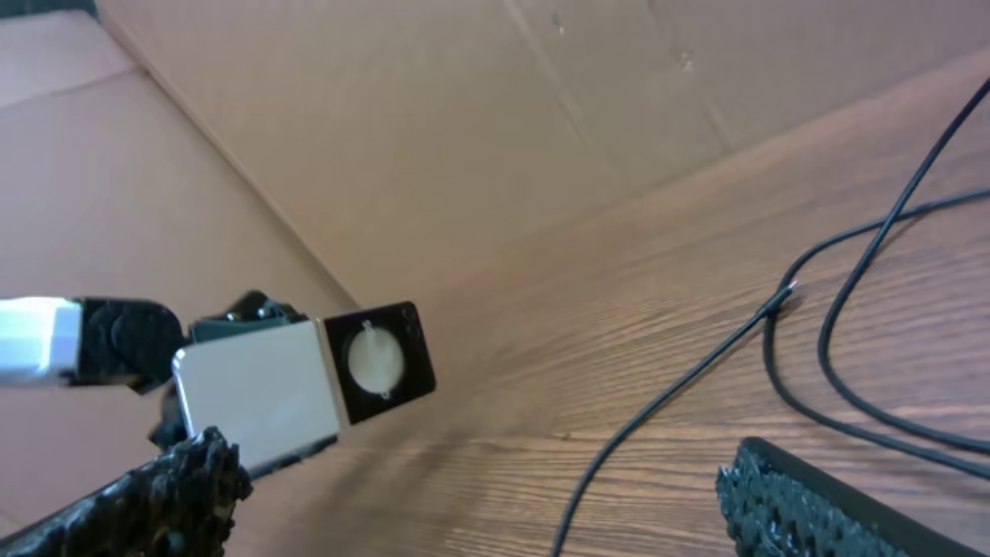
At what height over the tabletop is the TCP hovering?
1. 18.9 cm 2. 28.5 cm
1.
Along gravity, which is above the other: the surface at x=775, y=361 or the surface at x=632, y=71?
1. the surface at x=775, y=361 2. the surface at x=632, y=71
2.
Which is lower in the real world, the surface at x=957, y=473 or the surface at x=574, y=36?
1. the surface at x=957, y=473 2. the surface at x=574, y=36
1.
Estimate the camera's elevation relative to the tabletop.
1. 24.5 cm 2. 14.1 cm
1.
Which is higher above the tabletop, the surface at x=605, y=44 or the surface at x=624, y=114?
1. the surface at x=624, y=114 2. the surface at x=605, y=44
2.
